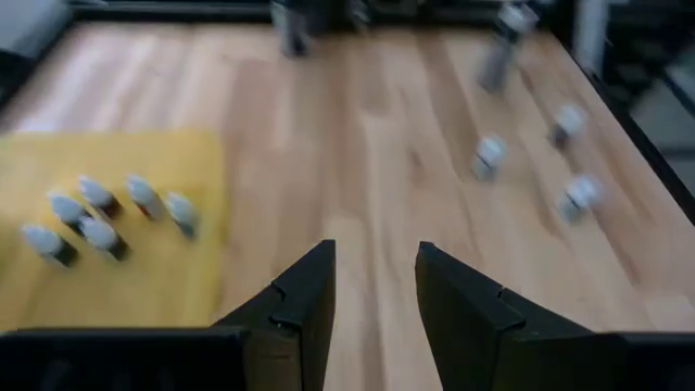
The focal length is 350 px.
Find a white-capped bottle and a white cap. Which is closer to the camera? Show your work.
White-capped bottle: at (143, 194), depth ≈ 29.2 cm
White cap: at (45, 239), depth ≈ 25.9 cm
Compare the depths: 25.9 < 29.2
Closer to the camera: white cap
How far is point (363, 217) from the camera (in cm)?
34.2
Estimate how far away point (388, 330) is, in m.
0.28
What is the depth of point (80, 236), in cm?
30.2
